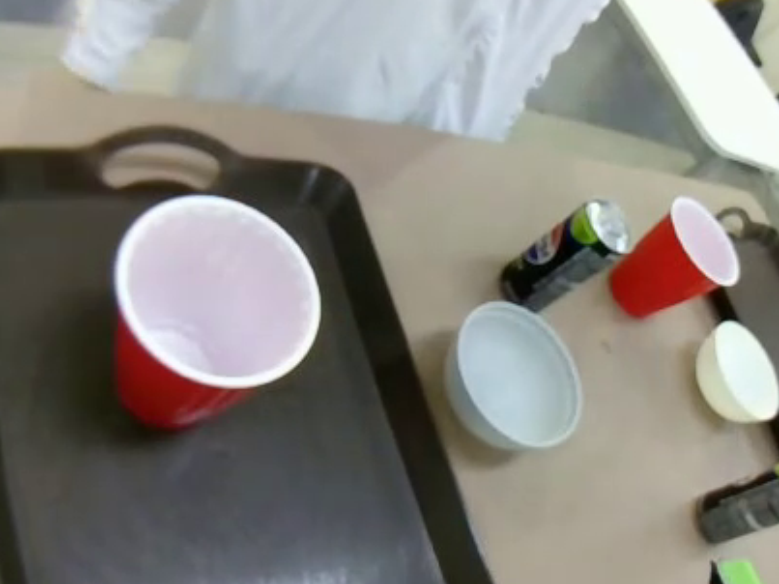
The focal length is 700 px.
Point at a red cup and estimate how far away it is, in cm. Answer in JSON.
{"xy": [685, 258], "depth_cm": 63.9}
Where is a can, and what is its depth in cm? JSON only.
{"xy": [590, 238], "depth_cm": 52.8}
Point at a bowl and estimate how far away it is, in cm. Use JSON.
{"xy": [513, 378], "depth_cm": 54.8}
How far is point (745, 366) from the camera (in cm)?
71.6
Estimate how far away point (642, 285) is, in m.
0.681
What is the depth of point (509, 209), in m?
0.667
